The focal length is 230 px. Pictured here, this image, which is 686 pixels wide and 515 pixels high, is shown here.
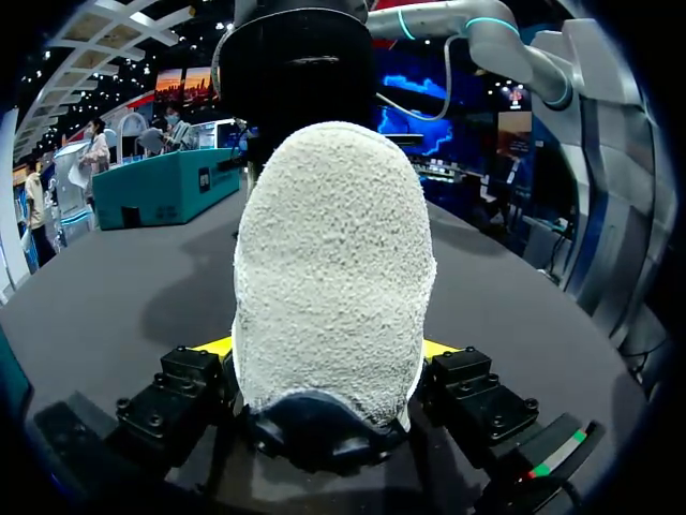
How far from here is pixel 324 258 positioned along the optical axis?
55mm

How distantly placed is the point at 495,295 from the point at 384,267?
9.00 inches

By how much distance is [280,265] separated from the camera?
56mm

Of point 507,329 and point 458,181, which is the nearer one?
point 507,329

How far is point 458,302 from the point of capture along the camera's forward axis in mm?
198

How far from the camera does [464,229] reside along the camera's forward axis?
42.4 centimetres

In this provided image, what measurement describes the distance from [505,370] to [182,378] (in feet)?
0.628

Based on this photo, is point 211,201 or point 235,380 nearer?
point 235,380

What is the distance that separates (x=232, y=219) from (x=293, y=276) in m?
0.396

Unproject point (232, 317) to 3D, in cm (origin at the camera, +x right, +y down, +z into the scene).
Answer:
(-8.4, 4.8, 16.5)

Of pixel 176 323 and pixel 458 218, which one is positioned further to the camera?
pixel 458 218

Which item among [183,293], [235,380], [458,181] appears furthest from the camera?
[458,181]

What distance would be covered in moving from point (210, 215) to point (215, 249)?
7.73 inches

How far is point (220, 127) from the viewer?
4271 millimetres

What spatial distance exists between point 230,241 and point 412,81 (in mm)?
2723

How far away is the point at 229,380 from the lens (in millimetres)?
72

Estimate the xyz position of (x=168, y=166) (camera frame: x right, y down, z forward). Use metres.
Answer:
(-0.306, -0.165, 0.309)

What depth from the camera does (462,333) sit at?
0.520ft

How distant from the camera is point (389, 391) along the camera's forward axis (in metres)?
0.057

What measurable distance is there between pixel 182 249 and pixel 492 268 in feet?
1.444

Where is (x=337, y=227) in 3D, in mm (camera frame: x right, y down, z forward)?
(0, -7, 54)

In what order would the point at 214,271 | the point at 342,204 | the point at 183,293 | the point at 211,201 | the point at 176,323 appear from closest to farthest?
the point at 342,204 → the point at 176,323 → the point at 183,293 → the point at 214,271 → the point at 211,201

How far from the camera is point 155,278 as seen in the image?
0.654 ft
